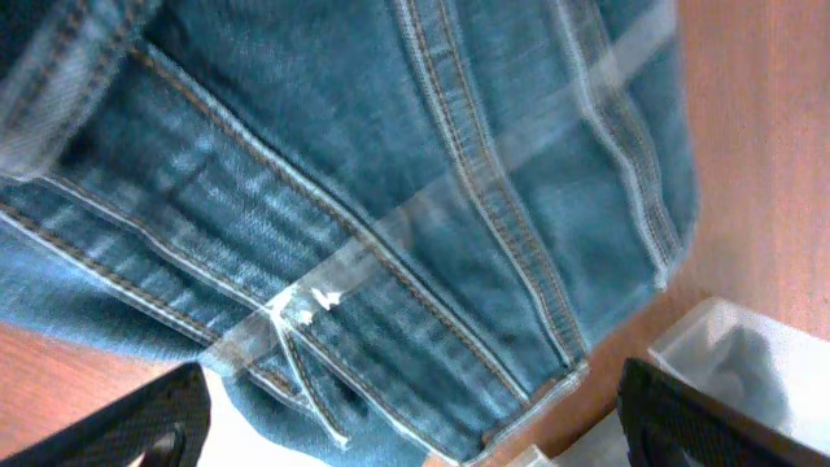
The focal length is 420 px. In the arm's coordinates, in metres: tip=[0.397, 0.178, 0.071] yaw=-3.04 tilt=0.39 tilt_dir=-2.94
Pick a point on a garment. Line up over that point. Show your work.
Garment: at (365, 188)
Where the gripper would land: (365, 301)
Gap right in the image ≈ 0.001 m
Gap up in the image ≈ 0.035 m
Image right, in the arm's axes = (cos(yaw), sin(yaw)) = (cos(-3.04), sin(-3.04)) = (-0.995, -0.101)
Image up, in the arm's axes = (-sin(yaw), cos(yaw)) = (0.101, -0.995)
Move = gap right × image right + gap up × image up = 0.001 × (-0.995, -0.101) + 0.035 × (0.101, -0.995) = (0.003, -0.035) m
Target = tip + move = (0.397, 0.178) + (0.003, -0.035) = (0.400, 0.143) m
Length of the move = √(0.003² + (-0.035)²) = 0.035 m
Lined up before the move (within 0.02 m)? 0.035 ≥ 0.02, so no
